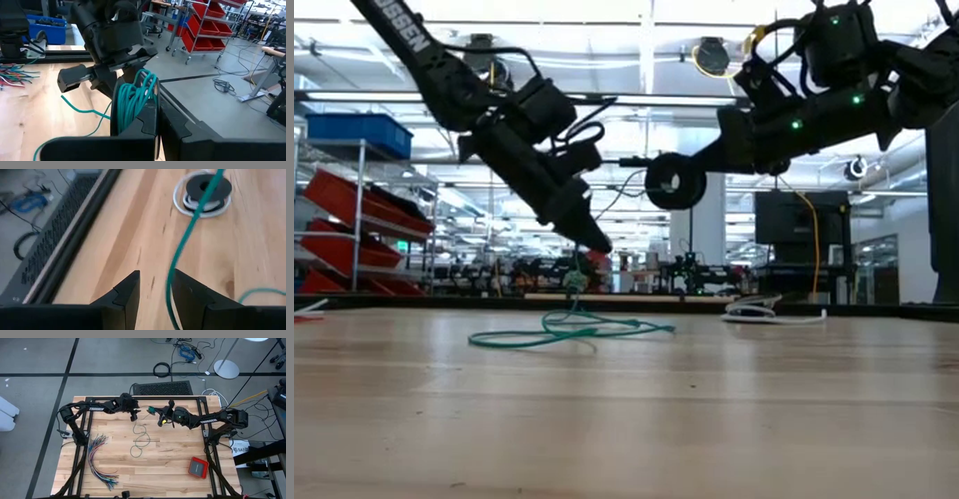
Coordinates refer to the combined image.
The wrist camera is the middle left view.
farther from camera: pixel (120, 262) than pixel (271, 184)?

No.

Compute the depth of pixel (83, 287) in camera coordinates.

201 mm.

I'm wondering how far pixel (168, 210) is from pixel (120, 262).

124 mm.

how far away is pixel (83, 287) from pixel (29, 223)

1574 mm.

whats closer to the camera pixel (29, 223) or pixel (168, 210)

Pixel (168, 210).

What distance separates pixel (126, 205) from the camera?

269 mm.

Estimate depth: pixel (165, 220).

243 mm.

